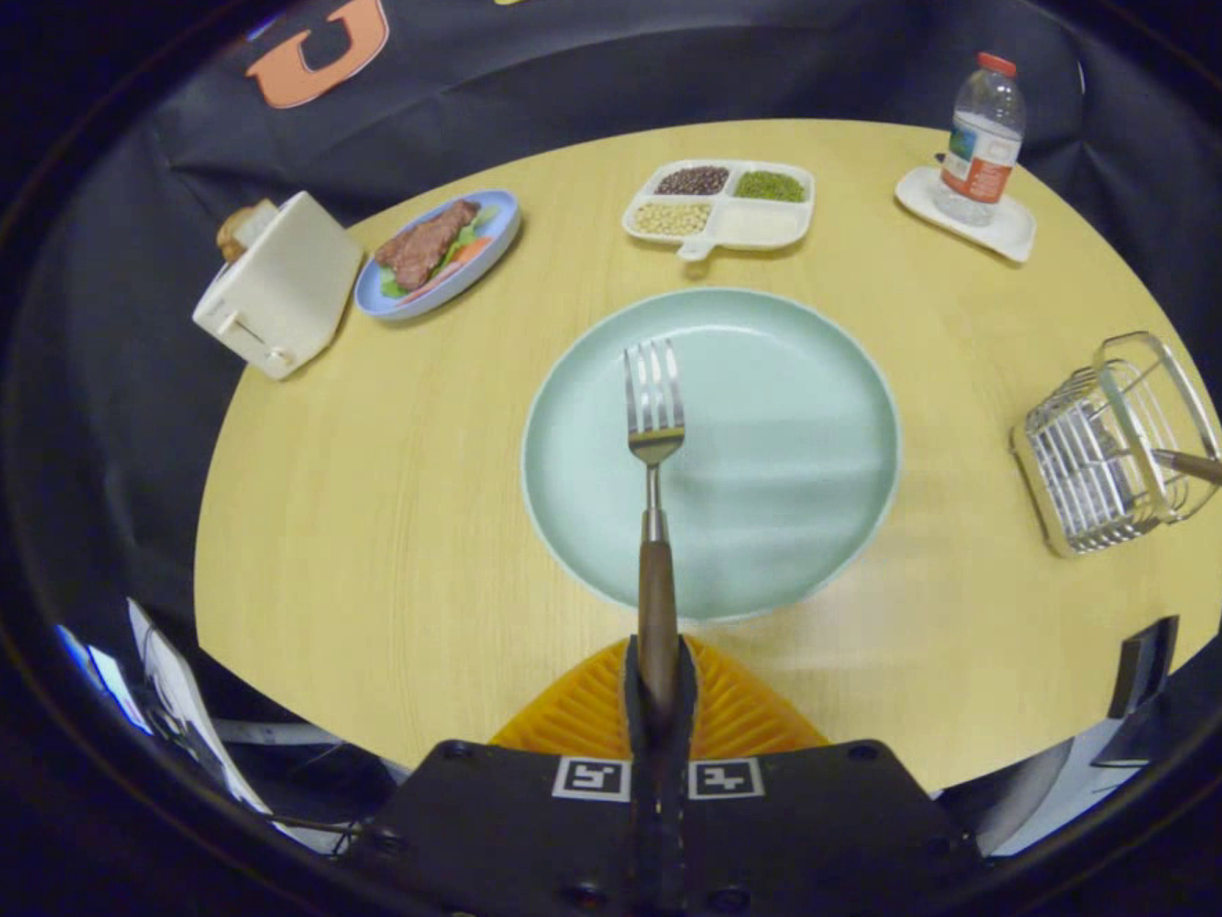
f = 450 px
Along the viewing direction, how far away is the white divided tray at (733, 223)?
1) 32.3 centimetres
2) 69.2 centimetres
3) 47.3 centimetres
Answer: 1)
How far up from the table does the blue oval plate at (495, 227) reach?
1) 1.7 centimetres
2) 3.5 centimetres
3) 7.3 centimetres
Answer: 2)
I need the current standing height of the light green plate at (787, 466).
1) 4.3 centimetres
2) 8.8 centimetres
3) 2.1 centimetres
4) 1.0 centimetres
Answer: 3)
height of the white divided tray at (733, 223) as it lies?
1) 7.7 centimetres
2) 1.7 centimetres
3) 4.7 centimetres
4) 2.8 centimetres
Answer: 2)
